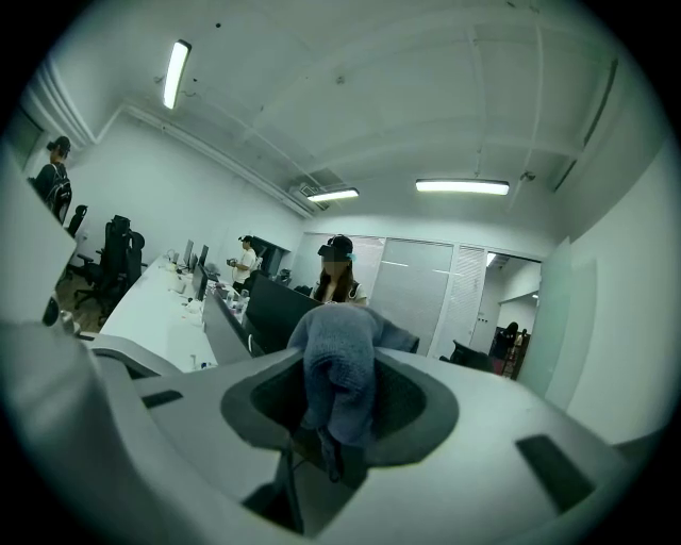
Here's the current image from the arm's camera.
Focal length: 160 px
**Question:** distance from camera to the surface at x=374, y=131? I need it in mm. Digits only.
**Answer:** 1952

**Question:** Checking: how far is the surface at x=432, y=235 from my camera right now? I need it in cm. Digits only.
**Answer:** 235

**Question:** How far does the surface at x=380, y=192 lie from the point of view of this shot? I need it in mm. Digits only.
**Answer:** 3119

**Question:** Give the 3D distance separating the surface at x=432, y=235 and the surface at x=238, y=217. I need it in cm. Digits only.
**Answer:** 378

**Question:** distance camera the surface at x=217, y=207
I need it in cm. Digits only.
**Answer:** 267

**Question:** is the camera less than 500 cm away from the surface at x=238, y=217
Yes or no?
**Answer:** Yes

